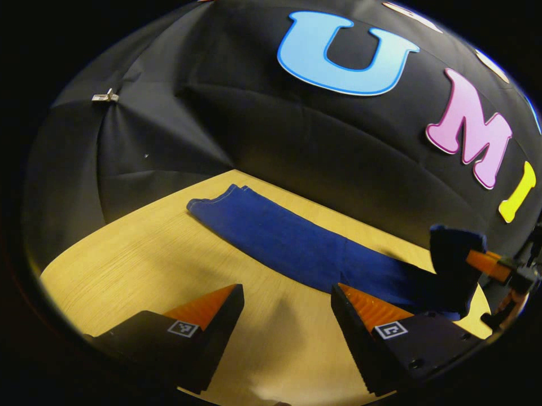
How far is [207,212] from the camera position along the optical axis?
0.314 metres

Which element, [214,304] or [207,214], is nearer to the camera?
[214,304]

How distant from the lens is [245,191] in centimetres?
42.9

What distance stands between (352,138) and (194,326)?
459 millimetres

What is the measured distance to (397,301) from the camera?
20.9 centimetres

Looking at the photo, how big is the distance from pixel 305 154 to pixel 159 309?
0.465m

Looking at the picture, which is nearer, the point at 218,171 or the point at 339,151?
the point at 339,151

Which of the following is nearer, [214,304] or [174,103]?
[214,304]

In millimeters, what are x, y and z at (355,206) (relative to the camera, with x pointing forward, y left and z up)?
(478, -242, -9)

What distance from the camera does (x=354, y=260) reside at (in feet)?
0.974

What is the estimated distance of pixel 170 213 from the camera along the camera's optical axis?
29.6cm

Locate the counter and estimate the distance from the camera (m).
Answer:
[156, 254], 0.204 m

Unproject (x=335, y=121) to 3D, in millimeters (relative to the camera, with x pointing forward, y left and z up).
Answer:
(367, -147, 221)

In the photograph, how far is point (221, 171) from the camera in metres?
0.571

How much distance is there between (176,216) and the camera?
11.58 inches

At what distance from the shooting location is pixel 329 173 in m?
0.454

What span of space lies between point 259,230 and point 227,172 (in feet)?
1.015

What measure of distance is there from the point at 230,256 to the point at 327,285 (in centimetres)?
15.0
